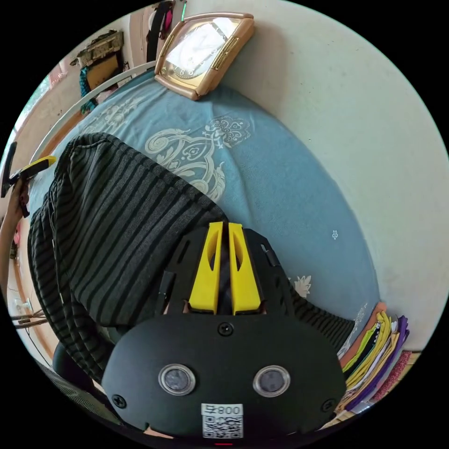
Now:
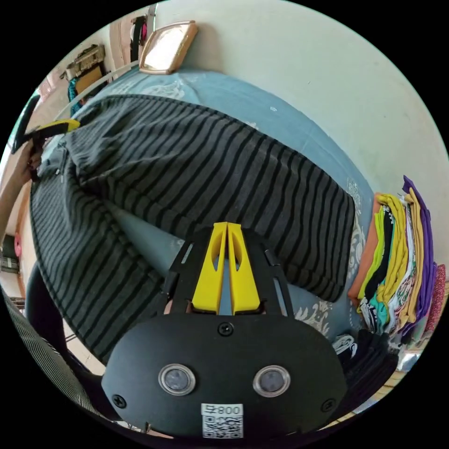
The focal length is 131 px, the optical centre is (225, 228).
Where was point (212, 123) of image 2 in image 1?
hidden
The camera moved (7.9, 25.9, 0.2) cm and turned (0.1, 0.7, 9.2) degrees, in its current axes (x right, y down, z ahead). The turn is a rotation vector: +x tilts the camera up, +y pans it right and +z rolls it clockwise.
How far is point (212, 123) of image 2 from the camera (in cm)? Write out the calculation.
In image 1: hidden, so can't triangulate
Depth by eye ≈ 17.0 cm
